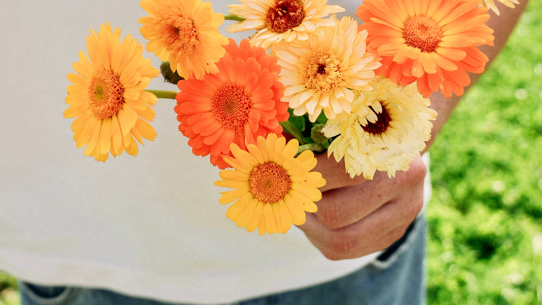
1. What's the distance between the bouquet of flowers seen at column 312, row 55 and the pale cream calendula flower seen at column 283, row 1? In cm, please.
3.9 centimeters
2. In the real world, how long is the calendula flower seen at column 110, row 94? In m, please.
0.074 meters
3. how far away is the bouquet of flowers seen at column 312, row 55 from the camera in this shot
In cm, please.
55.4 centimeters
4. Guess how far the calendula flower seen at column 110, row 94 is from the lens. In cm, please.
54.5 centimeters
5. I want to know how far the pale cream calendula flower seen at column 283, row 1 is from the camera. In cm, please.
57.1 centimeters
